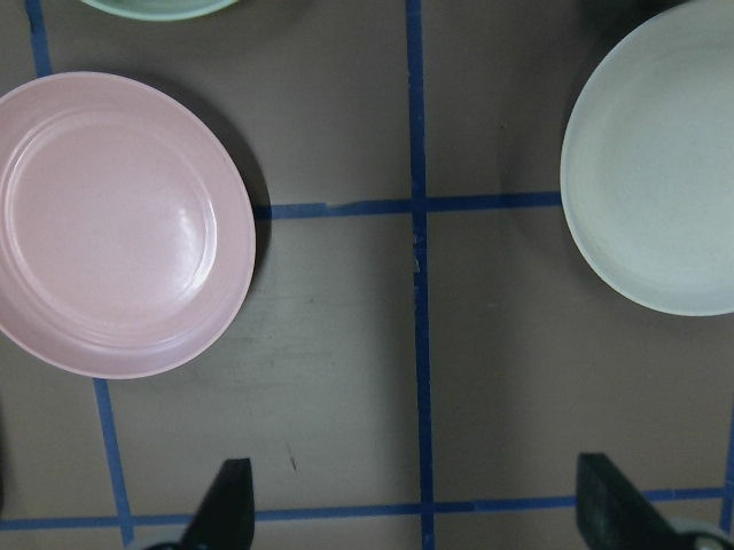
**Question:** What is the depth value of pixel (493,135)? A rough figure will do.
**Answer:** roughly 0.32 meters

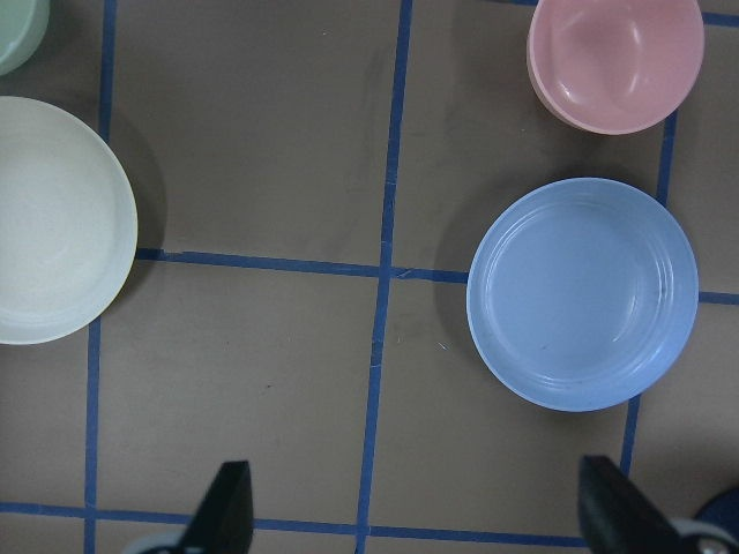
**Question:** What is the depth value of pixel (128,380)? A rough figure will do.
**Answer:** roughly 0.47 meters

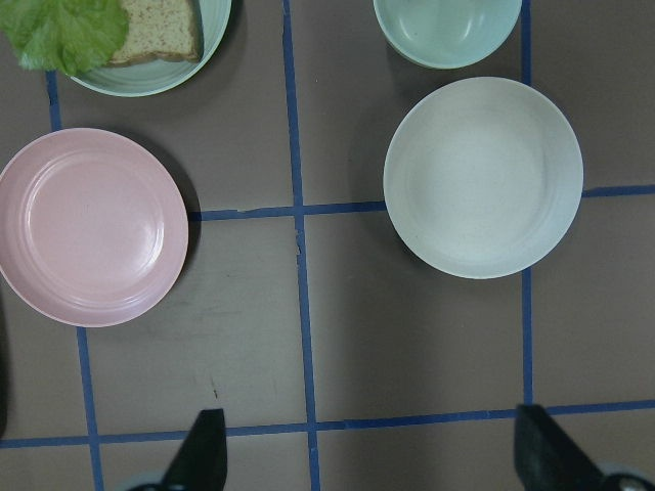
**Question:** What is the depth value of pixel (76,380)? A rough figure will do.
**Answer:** roughly 0.52 meters

